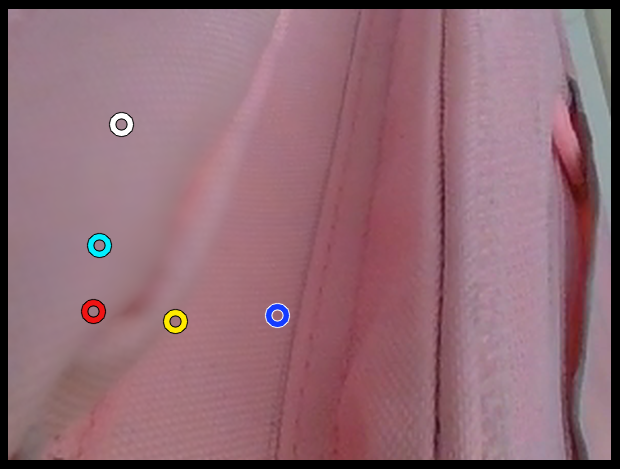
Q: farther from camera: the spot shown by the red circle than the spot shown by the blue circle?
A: no
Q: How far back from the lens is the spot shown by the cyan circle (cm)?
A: It's 9.8 centimetres away.
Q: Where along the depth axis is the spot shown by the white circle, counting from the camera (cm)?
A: That's 10.7 centimetres.
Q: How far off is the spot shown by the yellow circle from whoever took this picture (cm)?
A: Roughly 11.2 centimetres.
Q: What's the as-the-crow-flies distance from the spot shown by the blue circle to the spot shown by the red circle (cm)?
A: That's roughly 3.4 centimetres.
